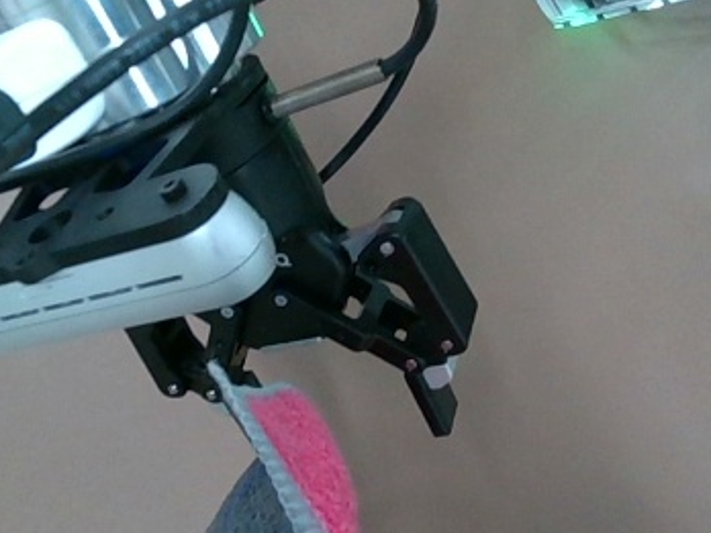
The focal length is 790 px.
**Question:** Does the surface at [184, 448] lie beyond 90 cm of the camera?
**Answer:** No.

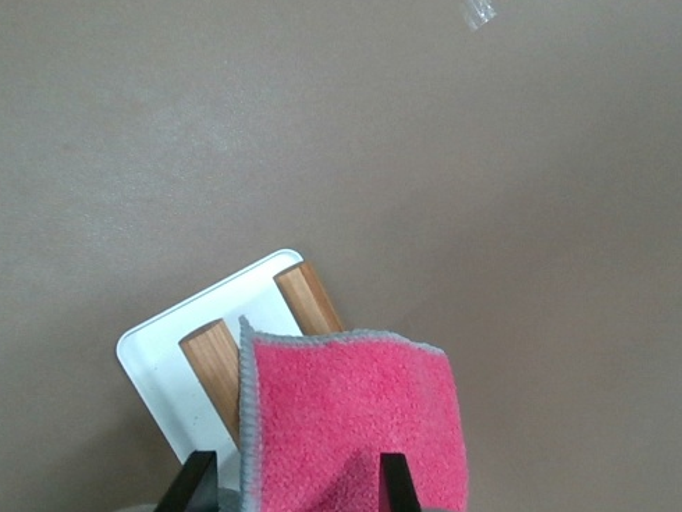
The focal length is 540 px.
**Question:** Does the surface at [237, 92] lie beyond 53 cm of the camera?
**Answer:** No.

